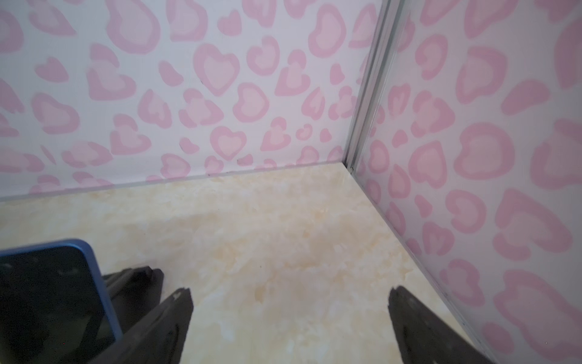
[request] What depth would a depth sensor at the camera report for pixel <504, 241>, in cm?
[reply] About 25.7 cm from the camera.
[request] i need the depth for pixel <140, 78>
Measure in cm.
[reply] I'd say 32.8 cm.
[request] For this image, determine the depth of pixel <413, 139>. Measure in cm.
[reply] I'd estimate 36.4 cm.
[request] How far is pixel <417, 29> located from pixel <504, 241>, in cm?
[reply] approx 32.0 cm
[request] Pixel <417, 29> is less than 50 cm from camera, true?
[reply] Yes.
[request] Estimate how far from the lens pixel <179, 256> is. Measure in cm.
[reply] It's 29.7 cm away.
